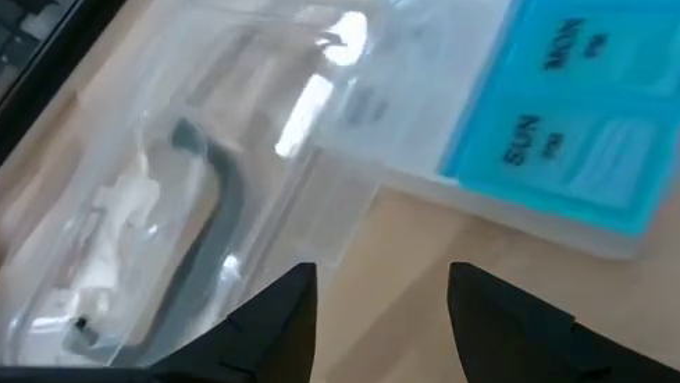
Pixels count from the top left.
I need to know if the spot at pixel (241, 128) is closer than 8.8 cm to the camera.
nope
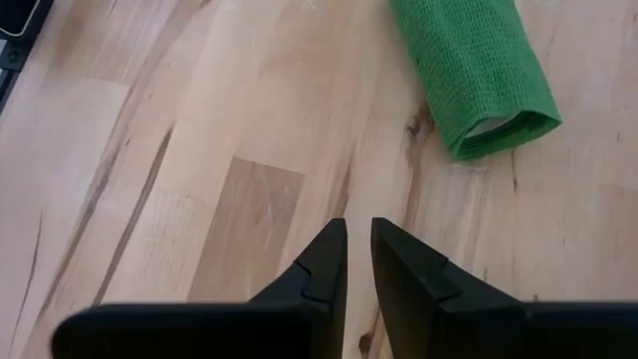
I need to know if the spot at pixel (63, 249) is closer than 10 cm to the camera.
nope
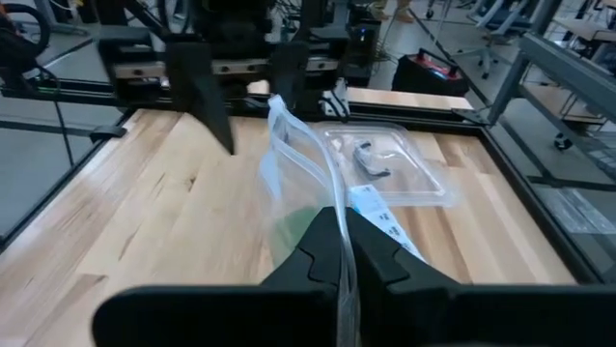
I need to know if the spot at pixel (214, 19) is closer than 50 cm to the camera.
yep
